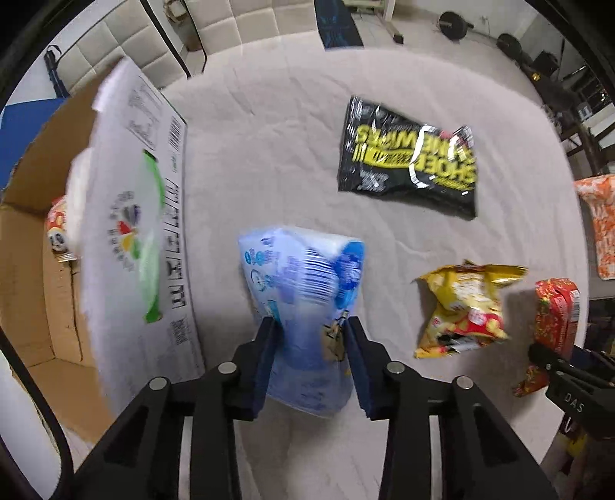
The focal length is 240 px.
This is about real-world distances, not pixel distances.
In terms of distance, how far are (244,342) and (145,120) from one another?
181mm

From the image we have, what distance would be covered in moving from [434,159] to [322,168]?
0.09 m

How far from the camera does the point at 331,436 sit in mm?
161

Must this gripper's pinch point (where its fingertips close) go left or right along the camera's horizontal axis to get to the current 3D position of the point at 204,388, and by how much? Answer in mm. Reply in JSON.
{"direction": "left", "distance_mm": 34}

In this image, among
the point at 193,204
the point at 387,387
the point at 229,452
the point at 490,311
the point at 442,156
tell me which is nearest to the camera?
the point at 229,452

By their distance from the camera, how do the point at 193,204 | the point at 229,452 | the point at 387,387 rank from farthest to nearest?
the point at 193,204 > the point at 387,387 > the point at 229,452

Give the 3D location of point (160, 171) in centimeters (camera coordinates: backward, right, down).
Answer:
(-13.8, -10.8, -6.5)

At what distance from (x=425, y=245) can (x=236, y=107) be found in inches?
8.02

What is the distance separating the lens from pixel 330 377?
115mm

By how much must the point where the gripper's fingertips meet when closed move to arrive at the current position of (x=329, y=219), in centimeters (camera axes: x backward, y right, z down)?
(-4.2, 1.5, -6.5)

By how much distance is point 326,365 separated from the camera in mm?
114

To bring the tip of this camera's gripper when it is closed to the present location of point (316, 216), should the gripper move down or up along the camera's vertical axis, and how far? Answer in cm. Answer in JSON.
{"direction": "up", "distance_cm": 6.7}

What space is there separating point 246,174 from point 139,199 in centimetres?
8.8

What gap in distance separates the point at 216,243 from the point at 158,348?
9.1cm

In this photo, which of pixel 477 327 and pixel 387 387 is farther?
pixel 477 327

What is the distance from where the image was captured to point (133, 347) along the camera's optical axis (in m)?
0.09

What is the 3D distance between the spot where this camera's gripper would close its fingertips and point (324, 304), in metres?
0.03

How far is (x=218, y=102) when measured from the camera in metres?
0.18

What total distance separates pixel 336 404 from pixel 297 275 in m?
0.08

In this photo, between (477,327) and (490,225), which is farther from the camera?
(490,225)

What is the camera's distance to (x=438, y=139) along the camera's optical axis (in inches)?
6.07

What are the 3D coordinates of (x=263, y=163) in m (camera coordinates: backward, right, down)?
(-0.175, -0.036, -0.078)

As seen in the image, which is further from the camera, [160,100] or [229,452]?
[160,100]

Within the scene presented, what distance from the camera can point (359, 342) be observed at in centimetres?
9.4

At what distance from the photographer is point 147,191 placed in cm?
12.3

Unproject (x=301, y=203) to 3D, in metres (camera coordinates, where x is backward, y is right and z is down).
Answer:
(-0.174, -0.005, -0.043)

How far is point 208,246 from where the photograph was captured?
0.17m
